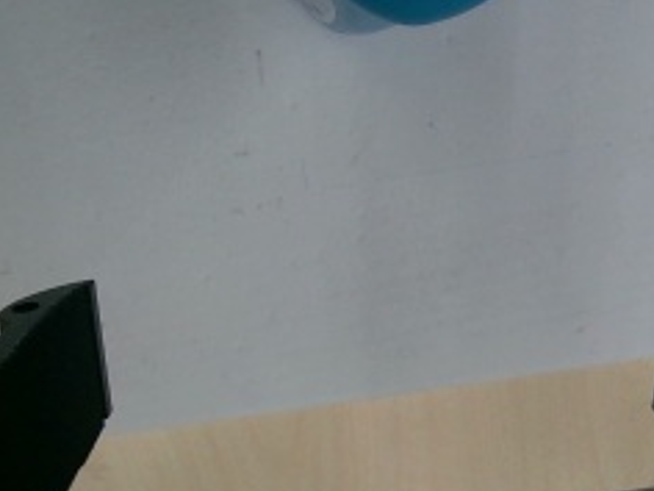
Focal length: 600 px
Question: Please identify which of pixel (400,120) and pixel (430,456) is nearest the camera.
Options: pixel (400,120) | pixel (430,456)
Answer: pixel (400,120)

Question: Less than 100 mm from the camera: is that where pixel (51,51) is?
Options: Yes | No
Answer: No

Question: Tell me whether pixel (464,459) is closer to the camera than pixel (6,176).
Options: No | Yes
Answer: No

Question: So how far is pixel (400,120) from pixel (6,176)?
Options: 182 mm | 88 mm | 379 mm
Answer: 182 mm

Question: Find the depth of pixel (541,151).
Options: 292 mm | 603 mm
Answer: 292 mm

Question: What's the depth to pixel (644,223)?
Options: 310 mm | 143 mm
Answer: 310 mm

